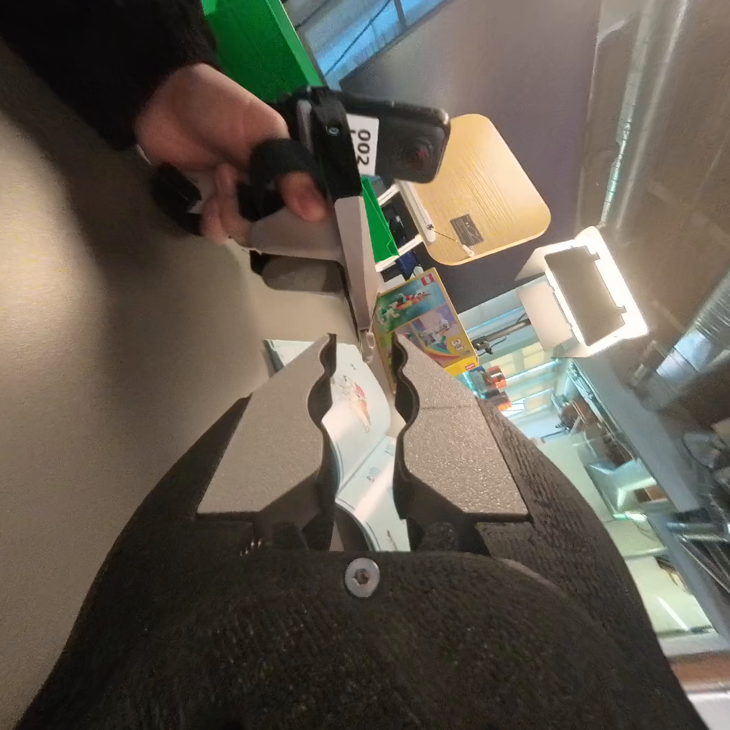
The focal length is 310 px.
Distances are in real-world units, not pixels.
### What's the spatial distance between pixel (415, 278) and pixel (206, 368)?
17.9 inches

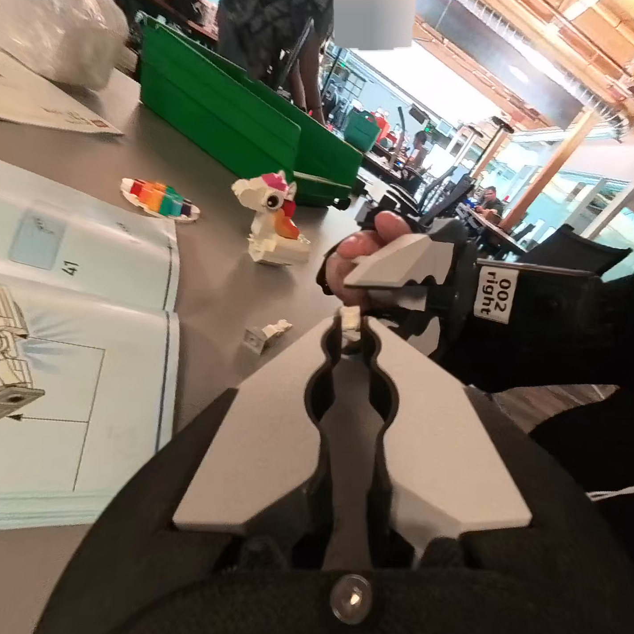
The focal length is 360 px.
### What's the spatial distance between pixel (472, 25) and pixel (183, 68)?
237.0 inches

